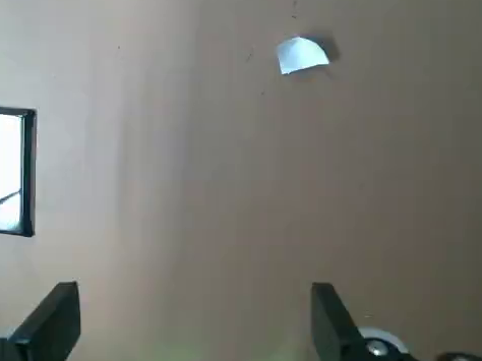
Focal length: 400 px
Operator: Estimate depth: the paper @ 298,53. Report lengths in m. Round it. Return JSON.
Robot: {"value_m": 0.56}
Operator: How broad is the paper @ 298,53 (m)? Round it. Return JSON.
Robot: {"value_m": 0.06}
